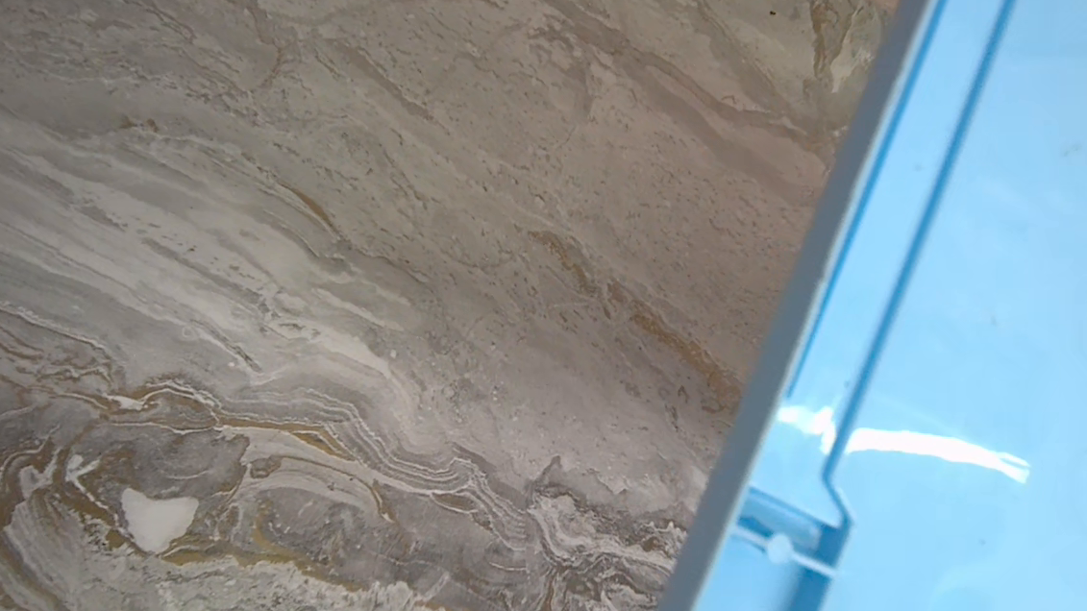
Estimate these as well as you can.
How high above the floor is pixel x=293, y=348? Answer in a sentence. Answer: Relative to the floor, the height of pixel x=293, y=348 is 0.0 cm.
